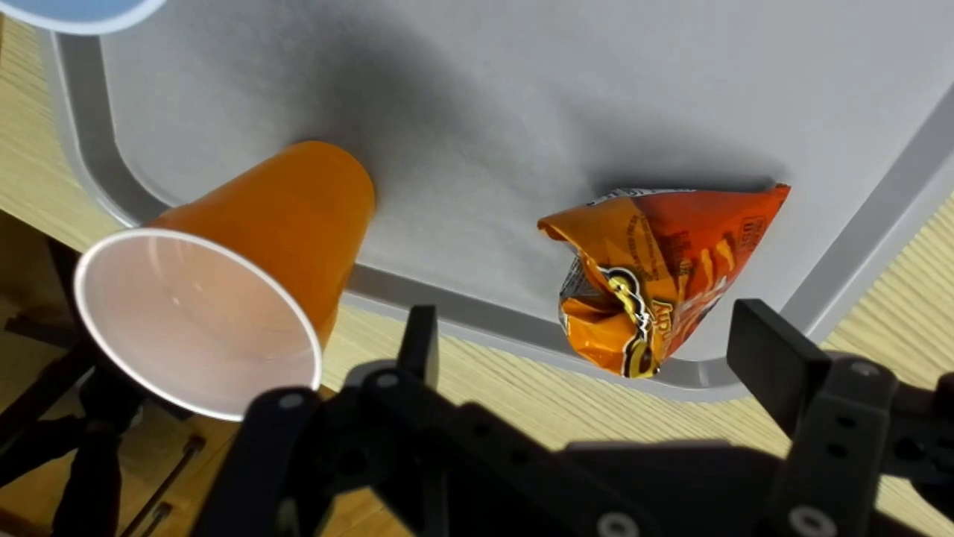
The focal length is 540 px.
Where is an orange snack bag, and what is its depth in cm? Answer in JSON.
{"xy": [664, 241], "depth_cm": 22.6}
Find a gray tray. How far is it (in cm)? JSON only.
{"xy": [508, 107], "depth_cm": 25.6}
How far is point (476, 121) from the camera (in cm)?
26.2
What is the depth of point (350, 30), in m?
0.247
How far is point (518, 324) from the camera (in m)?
0.321
